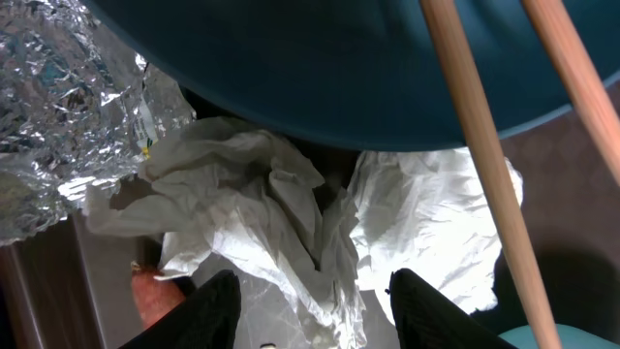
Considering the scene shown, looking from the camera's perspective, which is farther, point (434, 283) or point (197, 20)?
point (434, 283)

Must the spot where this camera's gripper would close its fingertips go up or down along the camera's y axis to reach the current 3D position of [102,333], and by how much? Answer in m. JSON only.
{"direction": "down", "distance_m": 0.032}

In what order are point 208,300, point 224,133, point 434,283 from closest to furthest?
1. point 208,300
2. point 224,133
3. point 434,283

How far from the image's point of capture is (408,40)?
0.121 metres

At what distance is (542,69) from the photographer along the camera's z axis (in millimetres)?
98

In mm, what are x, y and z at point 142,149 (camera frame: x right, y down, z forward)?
(-60, -9, 111)

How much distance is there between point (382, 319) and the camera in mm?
146

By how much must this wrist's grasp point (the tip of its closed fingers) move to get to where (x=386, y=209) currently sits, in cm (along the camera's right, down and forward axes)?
(3.0, -2.0, 2.7)

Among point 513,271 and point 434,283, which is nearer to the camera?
point 513,271

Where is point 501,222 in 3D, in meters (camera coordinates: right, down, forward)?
(0.047, 0.012, 0.077)

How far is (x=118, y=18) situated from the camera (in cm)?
6.9

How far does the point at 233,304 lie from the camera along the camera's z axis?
9.6 cm

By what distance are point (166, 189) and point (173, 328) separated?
0.036 meters

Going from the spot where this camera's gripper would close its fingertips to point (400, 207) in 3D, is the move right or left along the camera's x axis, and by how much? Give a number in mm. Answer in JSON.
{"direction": "right", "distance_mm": 35}

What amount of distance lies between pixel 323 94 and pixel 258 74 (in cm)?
2.0

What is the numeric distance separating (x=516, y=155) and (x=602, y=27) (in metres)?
0.059

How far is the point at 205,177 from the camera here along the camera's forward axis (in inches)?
3.43

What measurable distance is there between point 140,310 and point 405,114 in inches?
4.57

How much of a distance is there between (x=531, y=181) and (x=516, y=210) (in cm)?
8.5

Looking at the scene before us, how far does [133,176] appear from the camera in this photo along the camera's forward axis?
11.8cm

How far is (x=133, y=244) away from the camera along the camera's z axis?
12.6 centimetres

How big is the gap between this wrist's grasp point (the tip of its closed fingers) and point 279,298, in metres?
0.049

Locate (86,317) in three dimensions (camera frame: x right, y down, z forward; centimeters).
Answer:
(-9.2, 5.8, 12.7)

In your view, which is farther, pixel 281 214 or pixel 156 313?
pixel 156 313

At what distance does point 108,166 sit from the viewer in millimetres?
109

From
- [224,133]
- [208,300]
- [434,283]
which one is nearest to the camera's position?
[208,300]
